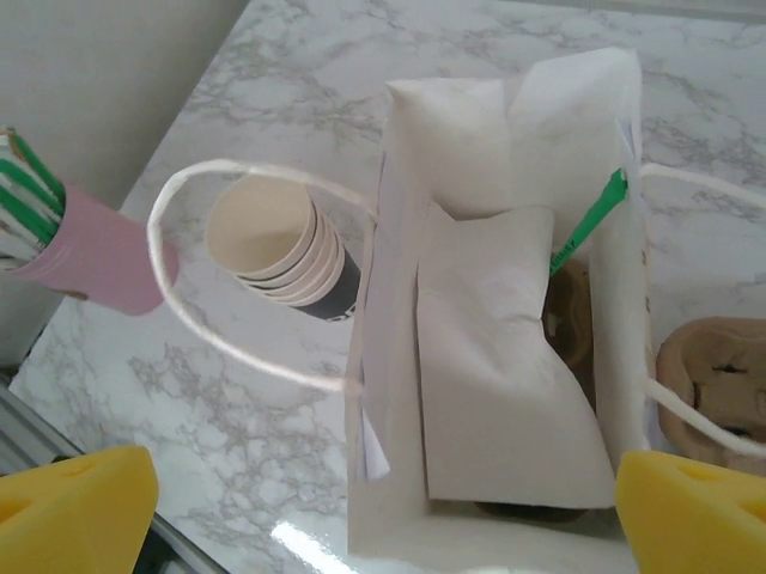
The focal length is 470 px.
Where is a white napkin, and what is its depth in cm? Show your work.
Position in the image: (511, 435)
Edge pixels: (504, 212), (521, 503)
Apparent size = sqrt((521 - 504)^2 + (503 - 212)^2) = 291 px
True size: about 18.1 cm
Depth = focal length * true size / apparent size = 470 * 18.1 / 291 = 29.2 cm
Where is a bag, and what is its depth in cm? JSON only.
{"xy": [485, 148], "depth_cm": 25.6}
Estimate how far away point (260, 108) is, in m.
0.64
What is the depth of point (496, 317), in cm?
28.8
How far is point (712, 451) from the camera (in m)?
0.32
